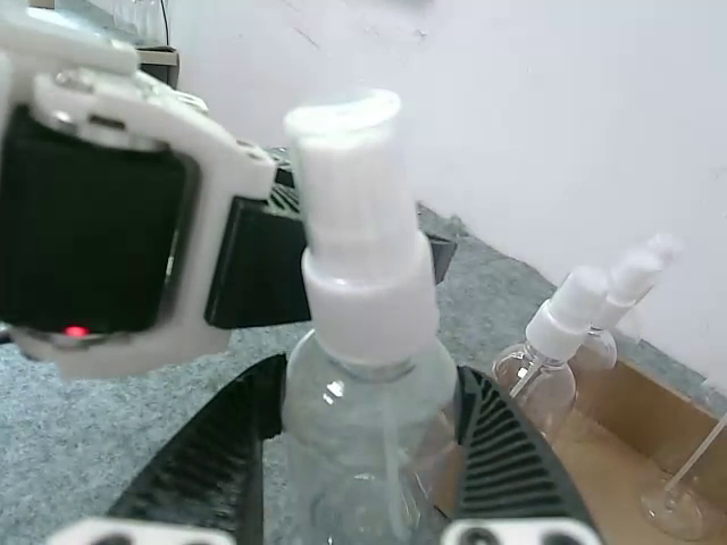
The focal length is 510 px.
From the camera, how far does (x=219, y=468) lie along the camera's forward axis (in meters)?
0.09

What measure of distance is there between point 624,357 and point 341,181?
32.8 cm

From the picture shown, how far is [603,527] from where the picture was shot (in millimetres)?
304

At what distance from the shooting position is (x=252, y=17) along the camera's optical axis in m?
0.98

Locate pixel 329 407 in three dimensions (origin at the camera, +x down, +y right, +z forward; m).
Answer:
(0.029, -0.010, 0.112)

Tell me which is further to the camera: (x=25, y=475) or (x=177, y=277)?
(x=25, y=475)

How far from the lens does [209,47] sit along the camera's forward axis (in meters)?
1.15

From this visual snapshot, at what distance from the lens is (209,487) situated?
85mm

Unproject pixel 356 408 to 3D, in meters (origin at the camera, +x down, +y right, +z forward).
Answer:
(0.029, -0.004, 0.111)

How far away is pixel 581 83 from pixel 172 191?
1.709 feet

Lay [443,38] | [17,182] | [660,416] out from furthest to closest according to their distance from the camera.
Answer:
[443,38] → [660,416] → [17,182]

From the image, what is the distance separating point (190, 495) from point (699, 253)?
50.1cm

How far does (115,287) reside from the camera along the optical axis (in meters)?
0.09

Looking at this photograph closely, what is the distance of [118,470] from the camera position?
0.860ft

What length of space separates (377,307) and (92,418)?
256 millimetres

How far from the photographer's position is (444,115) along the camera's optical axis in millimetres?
659

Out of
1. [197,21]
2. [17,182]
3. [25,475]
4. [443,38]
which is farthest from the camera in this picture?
[197,21]

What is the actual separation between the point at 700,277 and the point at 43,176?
51.9cm

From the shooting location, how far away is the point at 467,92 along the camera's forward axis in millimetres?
624

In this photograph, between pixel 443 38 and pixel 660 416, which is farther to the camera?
pixel 443 38

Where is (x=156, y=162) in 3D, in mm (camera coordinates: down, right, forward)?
(-19, -37, 87)

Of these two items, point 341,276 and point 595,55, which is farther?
point 595,55

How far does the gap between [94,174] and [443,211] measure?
23.79 inches
